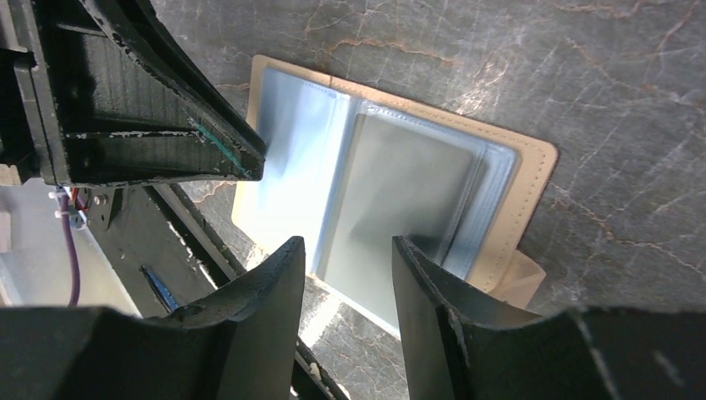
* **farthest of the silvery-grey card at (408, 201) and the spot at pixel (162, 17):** the spot at pixel (162, 17)
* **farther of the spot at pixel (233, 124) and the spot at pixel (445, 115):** the spot at pixel (233, 124)
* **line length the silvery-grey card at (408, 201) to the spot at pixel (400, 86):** 4.9 cm
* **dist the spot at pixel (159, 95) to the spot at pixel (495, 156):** 13.7 cm
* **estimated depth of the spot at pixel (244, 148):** 17.1 cm
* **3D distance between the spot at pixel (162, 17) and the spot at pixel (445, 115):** 22.0 cm
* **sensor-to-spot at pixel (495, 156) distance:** 13.2 cm
